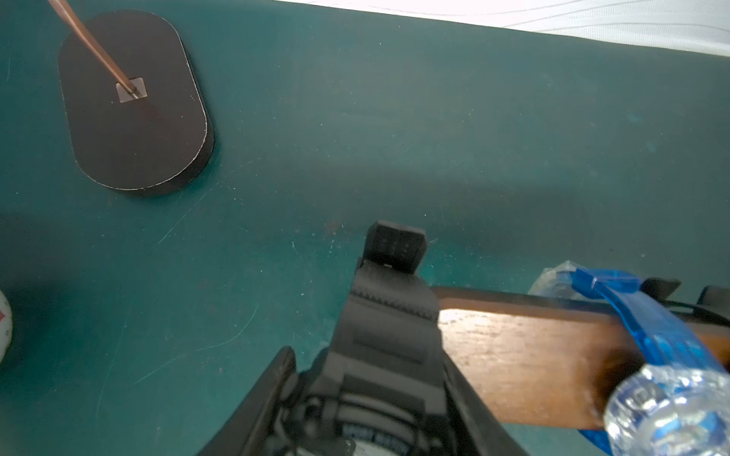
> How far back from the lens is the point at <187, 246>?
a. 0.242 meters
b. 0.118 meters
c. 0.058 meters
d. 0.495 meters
a. 0.242 meters
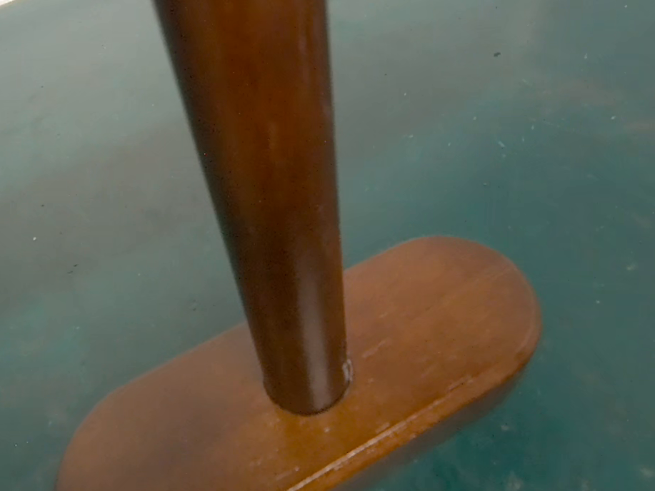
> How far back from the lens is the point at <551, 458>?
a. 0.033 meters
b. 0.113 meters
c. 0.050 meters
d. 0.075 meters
b. 0.113 meters
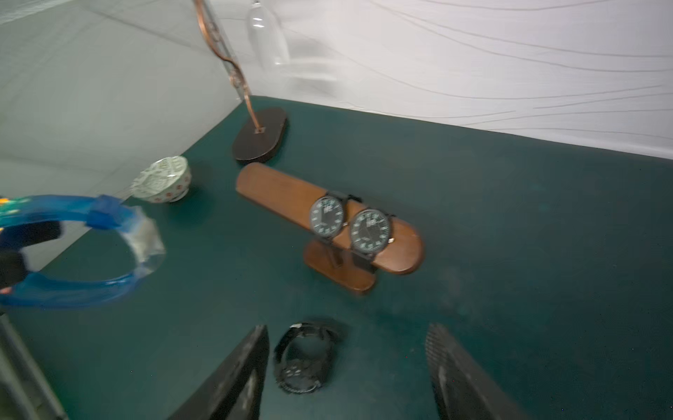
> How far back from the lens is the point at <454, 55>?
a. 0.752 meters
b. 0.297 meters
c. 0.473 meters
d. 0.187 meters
c. 0.473 meters
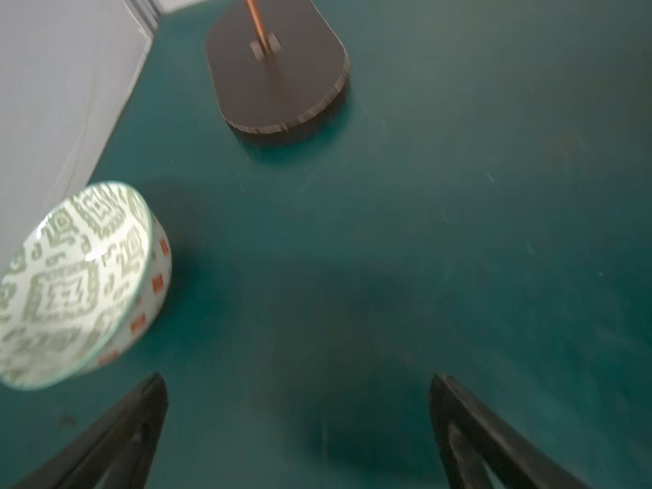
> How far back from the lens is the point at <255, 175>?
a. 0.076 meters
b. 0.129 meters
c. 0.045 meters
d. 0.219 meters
d. 0.219 meters
